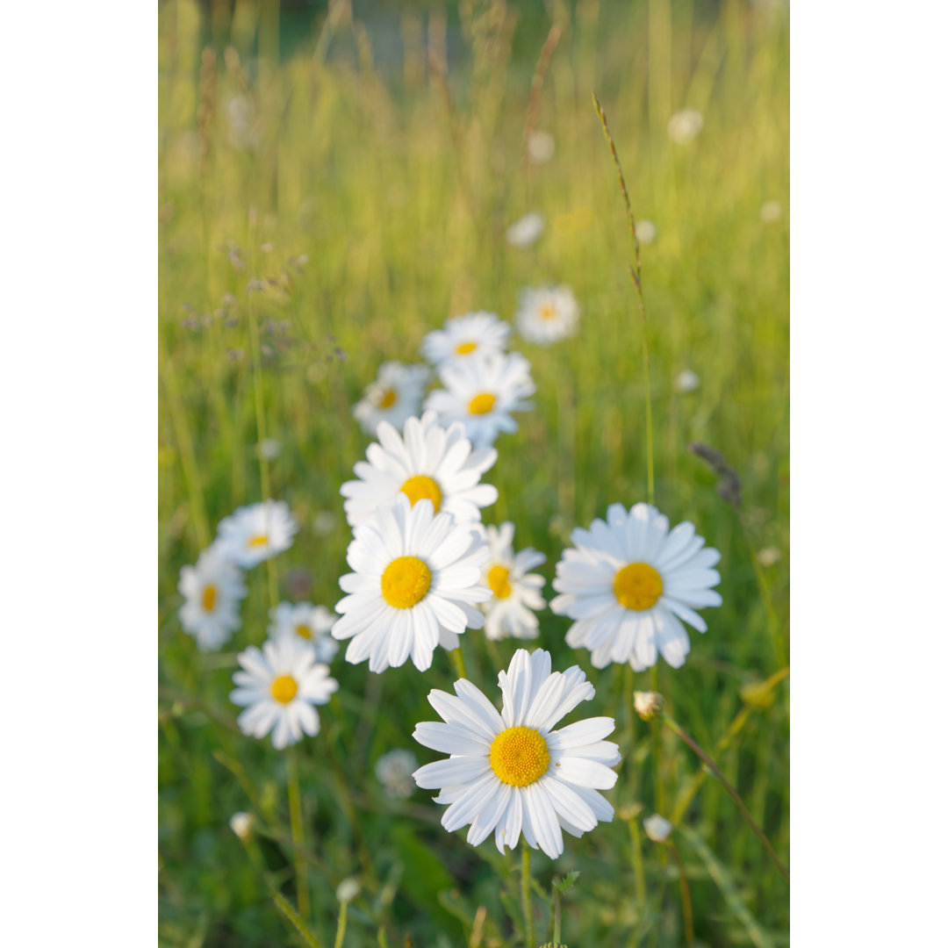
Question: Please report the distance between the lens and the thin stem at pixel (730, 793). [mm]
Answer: 307 millimetres

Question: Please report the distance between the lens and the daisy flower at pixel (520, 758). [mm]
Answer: 263 millimetres

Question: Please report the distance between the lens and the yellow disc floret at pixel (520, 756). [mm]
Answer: 264 millimetres

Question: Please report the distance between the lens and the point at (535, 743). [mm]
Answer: 265 millimetres

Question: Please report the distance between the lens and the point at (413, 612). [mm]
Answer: 294 millimetres

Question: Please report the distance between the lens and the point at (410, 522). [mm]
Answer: 296 millimetres

